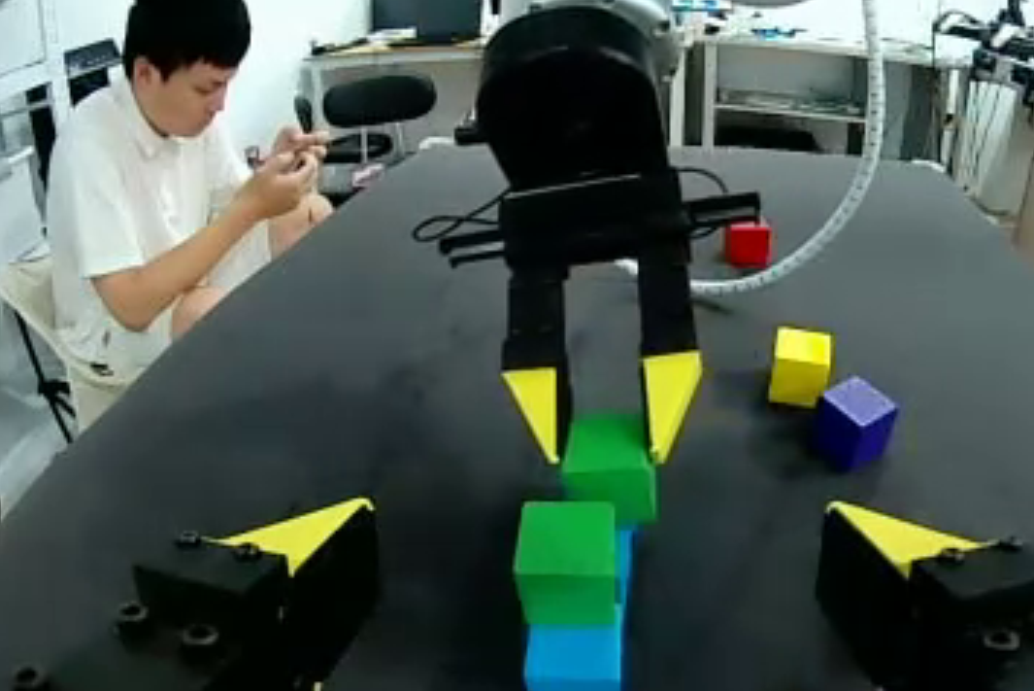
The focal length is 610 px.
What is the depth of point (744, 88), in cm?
278.2
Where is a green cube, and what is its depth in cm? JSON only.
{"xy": [563, 537], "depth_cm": 18.1}
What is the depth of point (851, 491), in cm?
26.4
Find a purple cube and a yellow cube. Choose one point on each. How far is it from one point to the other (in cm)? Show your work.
Purple cube: pixel (854, 418), depth ≈ 26.5 cm
Yellow cube: pixel (805, 354), depth ≈ 31.3 cm
Gap across the image ≈ 2.7 cm
Depth gap = 31.3 - 26.5 = 4.8 cm
Total distance = √(gap across the image² + depth gap²) = √(2.7² + 4.8²) = 5.5 cm
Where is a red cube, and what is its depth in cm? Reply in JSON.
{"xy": [747, 243], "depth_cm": 46.5}
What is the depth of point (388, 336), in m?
0.393
